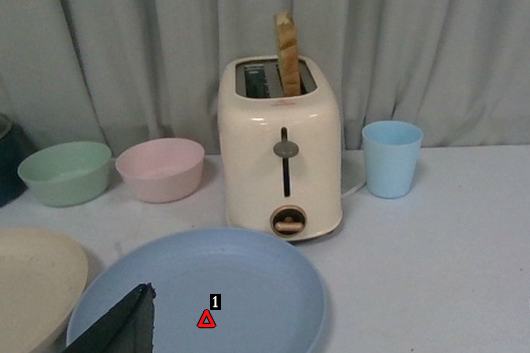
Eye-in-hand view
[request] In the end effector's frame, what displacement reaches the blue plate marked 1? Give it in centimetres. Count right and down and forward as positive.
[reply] [-8.5, 26.1, 23.9]
